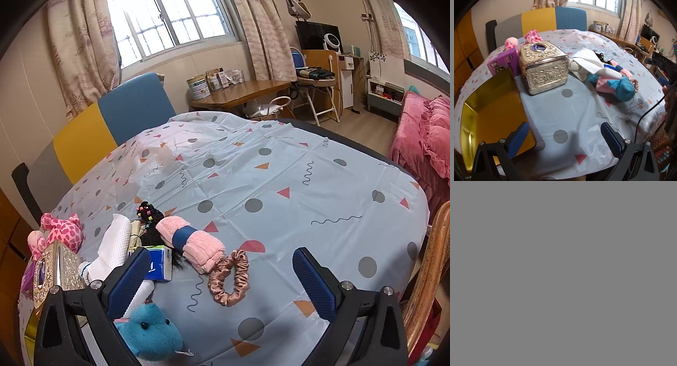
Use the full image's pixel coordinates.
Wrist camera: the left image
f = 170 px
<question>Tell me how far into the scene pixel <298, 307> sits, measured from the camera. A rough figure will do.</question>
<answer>about 16 cm</answer>
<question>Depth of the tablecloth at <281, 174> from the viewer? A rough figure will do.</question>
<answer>about 34 cm</answer>
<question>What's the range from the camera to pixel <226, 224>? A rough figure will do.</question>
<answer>about 29 cm</answer>
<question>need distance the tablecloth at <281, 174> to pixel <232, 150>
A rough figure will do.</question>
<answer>about 16 cm</answer>
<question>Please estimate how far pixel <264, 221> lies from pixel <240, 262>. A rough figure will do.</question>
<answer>about 9 cm</answer>
